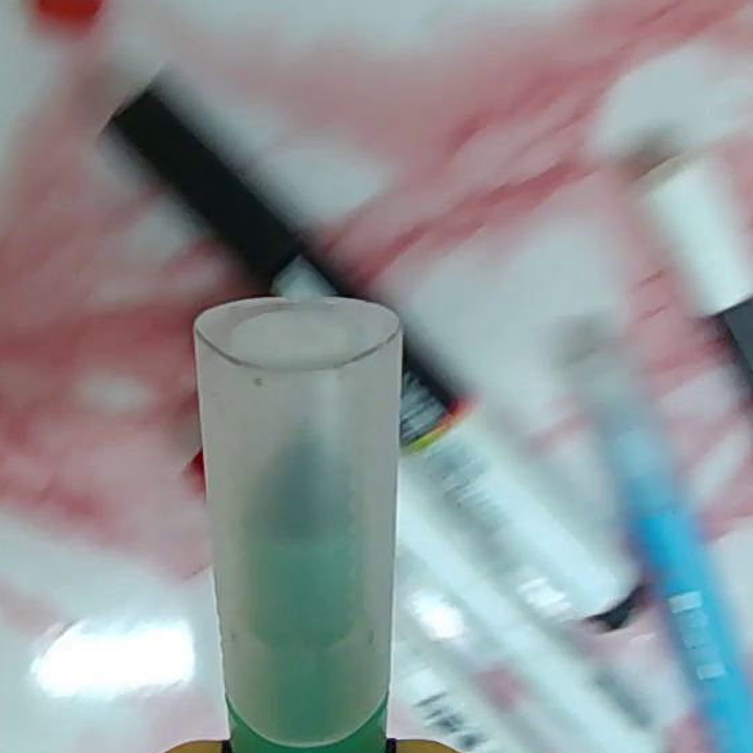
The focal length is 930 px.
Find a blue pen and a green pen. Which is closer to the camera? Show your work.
Blue pen: at (657, 520), depth ≈ 18.2 cm
Green pen: at (300, 379), depth ≈ 6.4 cm
Comparison: 6.4 < 18.2
Closer: green pen
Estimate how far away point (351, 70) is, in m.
0.172
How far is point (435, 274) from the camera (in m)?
0.179
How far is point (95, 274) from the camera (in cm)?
16.7
